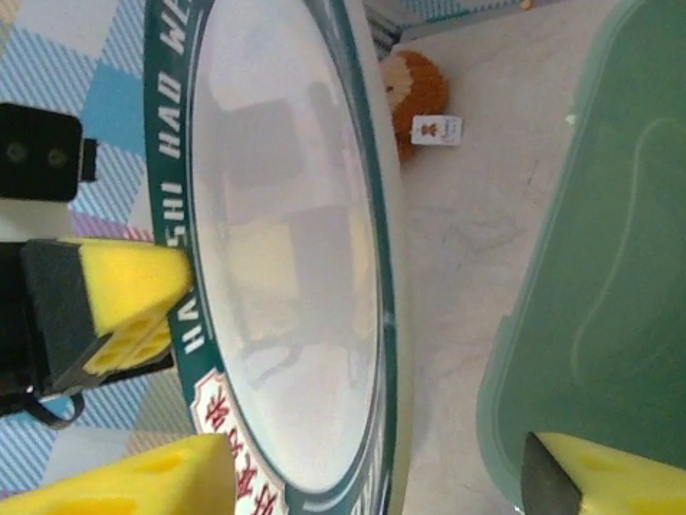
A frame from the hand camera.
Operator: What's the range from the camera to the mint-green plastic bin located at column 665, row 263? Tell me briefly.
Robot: Roughly 30.1 centimeters from the viewpoint.
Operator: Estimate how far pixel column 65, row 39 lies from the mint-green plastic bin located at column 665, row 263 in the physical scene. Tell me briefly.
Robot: roughly 64.4 centimeters
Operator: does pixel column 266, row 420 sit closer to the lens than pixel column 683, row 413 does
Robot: yes
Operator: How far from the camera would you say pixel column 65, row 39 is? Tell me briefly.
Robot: Depth: 64.0 centimeters.
